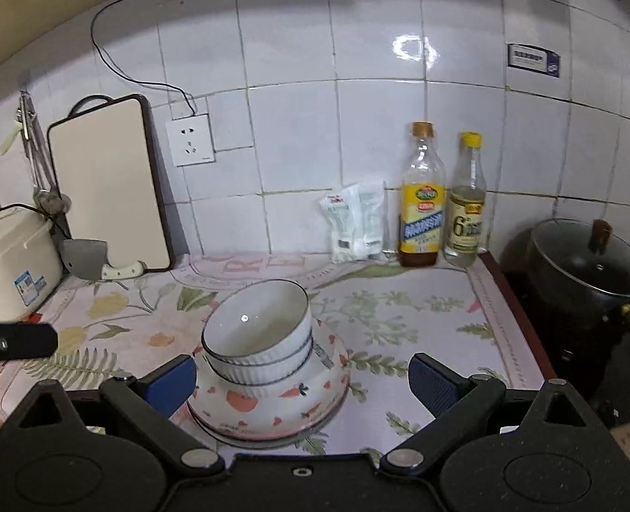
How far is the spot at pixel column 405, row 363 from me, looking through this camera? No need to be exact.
Roughly 17 inches from the viewpoint.
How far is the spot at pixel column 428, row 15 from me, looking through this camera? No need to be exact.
Roughly 18 inches from the viewpoint.
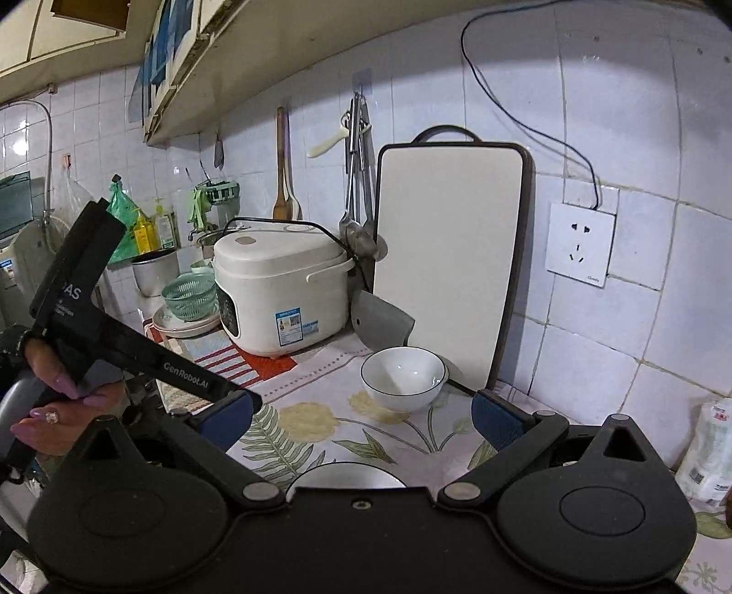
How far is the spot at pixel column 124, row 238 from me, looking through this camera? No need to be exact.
Roughly 56 inches from the viewpoint.
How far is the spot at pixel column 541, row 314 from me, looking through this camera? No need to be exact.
Roughly 17 inches from the viewpoint.
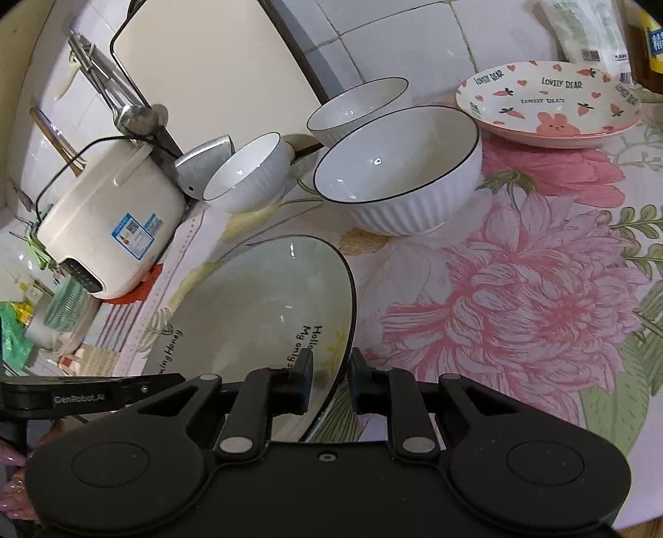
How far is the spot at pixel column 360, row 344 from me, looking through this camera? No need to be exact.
Roughly 7 inches from the viewpoint.
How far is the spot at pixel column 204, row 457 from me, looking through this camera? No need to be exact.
Roughly 2 inches from the viewpoint.
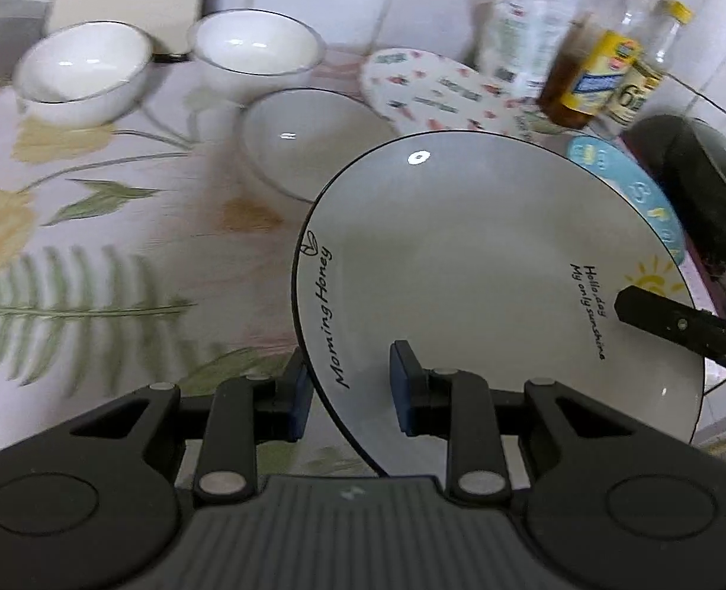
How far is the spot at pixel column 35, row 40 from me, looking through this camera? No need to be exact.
Roughly 11 inches from the viewpoint.
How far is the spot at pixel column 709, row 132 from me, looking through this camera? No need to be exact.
Roughly 21 inches from the viewpoint.
